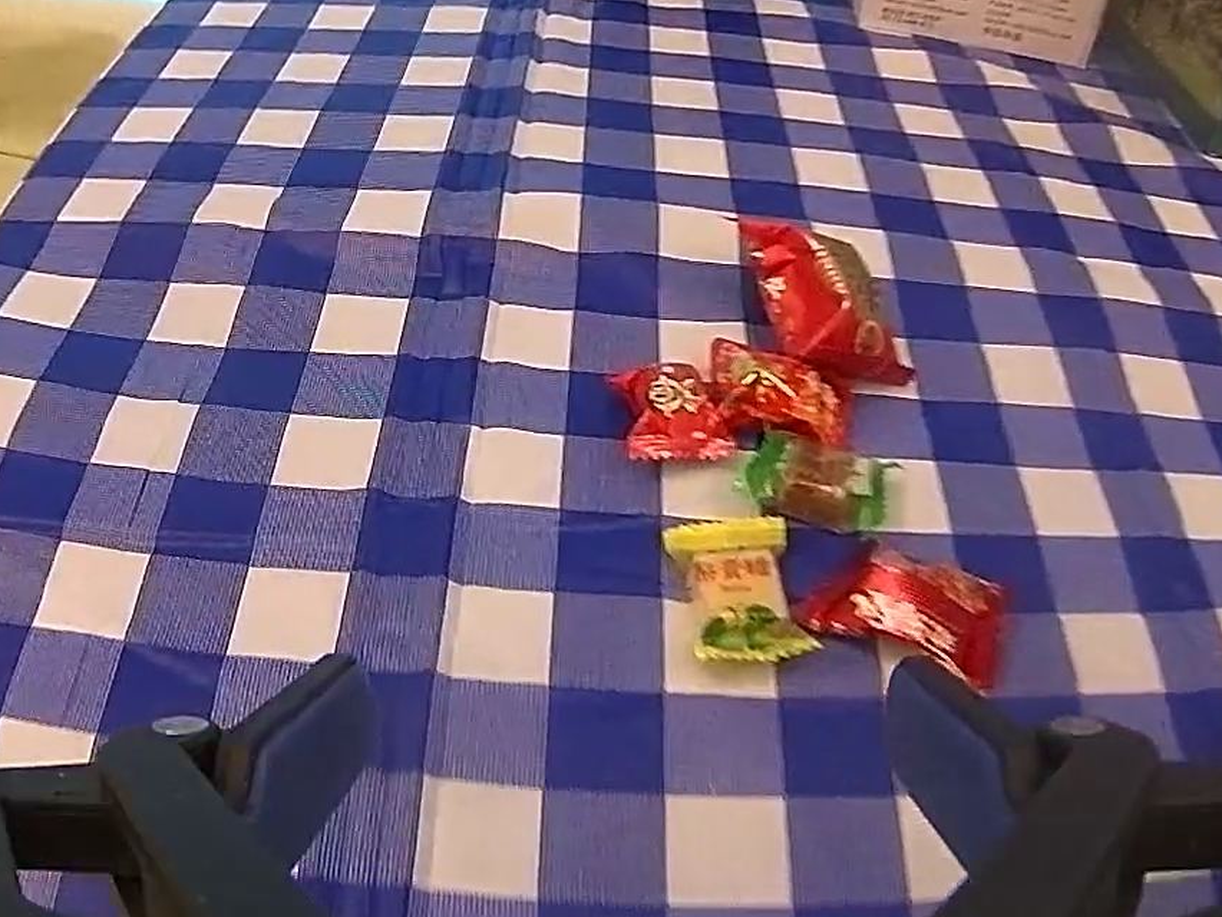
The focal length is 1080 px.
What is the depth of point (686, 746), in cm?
24.7
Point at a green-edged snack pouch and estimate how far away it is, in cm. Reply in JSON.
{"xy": [727, 564], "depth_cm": 27.3}
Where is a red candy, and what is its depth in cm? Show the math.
Location: (822, 304)
Endpoints: (788, 224), (854, 379)
Size in pixels = √((854 - 788)² + (379 - 224)²) = 168 px
Real size ≈ 5.4 cm
Depth = focal length · real size / size in pixels = 1080 · 5.4 / 168 = 34.7 cm
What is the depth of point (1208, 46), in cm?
46.7
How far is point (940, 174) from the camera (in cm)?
42.9
